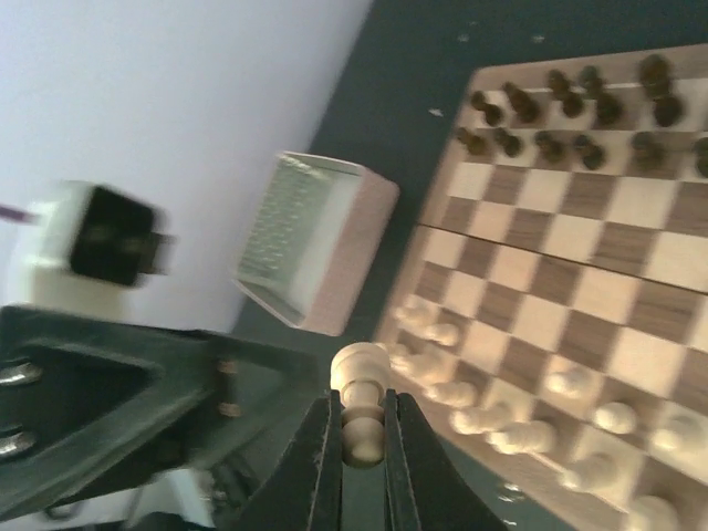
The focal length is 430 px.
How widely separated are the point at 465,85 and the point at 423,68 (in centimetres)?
7.0

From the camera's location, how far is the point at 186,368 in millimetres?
126

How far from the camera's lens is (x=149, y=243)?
0.686 ft

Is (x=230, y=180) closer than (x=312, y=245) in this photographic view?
No

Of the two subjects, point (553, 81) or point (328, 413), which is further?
point (553, 81)

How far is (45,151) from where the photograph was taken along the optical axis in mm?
478

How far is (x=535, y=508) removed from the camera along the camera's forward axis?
0.896 ft

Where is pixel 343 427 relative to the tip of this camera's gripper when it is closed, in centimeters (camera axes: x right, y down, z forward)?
(-0.4, -0.2, -1.2)

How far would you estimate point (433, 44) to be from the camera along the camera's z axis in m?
0.45

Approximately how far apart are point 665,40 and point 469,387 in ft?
0.88

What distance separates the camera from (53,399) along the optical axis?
0.14 m

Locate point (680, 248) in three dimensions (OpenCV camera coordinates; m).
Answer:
(0.179, -0.010, 0.231)

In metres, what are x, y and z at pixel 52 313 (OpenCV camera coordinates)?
(-0.098, 0.016, 0.142)

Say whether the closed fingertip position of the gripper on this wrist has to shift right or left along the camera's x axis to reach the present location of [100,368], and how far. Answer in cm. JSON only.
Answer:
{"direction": "left", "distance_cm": 9.6}

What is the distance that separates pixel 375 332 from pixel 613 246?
217 mm

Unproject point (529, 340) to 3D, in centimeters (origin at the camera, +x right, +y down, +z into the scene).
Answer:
(11.6, 4.7, 27.9)

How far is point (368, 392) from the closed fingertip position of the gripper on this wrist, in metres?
0.006

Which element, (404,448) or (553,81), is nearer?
(404,448)

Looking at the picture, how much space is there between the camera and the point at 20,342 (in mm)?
139

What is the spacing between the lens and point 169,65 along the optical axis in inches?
20.41

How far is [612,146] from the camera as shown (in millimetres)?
270

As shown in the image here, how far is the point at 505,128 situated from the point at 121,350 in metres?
0.30

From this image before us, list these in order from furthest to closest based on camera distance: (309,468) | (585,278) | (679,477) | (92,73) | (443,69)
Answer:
(92,73) → (443,69) → (585,278) → (679,477) → (309,468)

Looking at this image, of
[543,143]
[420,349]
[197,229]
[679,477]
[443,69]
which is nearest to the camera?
[679,477]

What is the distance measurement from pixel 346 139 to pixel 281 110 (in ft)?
0.48

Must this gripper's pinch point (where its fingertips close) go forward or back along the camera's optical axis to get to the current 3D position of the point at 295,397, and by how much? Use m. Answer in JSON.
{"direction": "forward", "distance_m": 0.086}

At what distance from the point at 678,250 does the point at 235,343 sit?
0.24 metres
